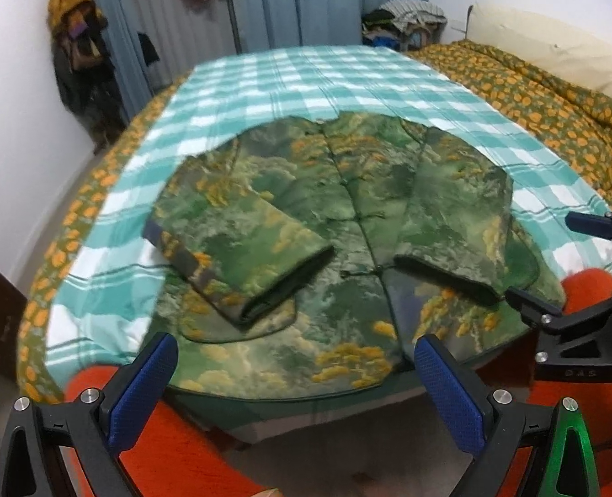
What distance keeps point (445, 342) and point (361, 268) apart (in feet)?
0.426

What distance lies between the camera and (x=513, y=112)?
0.762 metres

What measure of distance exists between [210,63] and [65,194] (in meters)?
1.572

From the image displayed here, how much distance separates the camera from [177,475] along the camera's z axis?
15.4cm

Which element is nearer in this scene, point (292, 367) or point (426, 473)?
point (292, 367)

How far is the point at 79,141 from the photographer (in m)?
1.800

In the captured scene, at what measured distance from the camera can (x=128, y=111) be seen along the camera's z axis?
2.071 metres

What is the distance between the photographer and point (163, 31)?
2.619m

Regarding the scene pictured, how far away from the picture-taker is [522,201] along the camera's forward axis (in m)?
0.444

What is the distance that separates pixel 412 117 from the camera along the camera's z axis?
2.388 feet

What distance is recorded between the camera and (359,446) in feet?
1.909

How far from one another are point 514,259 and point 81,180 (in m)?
2.695

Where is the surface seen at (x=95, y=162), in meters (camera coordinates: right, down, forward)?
(-1.891, -0.801, 1.938)

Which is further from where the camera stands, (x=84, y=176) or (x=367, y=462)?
(x=84, y=176)

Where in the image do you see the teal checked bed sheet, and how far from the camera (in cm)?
(297,81), 98.4 cm

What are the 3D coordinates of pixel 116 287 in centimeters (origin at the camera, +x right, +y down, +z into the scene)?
(-29.8, 6.0, 37.0)

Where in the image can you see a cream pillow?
[549, 49]

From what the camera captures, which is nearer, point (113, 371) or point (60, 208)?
point (113, 371)

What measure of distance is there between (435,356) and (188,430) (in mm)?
247
